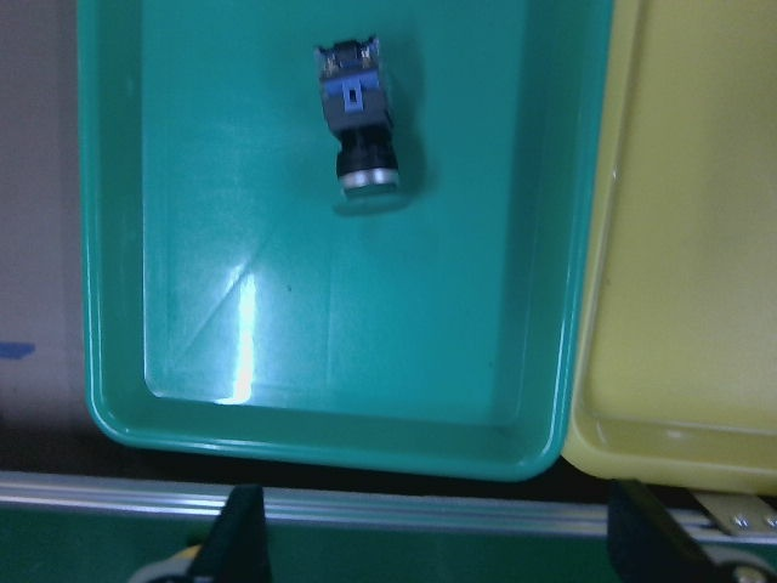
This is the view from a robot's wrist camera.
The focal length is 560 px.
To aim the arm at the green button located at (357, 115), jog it 2.7 cm left and 12.4 cm up.
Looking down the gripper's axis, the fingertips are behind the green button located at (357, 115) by 10.2 cm.
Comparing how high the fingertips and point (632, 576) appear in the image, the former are higher.
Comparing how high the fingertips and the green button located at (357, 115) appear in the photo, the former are lower.
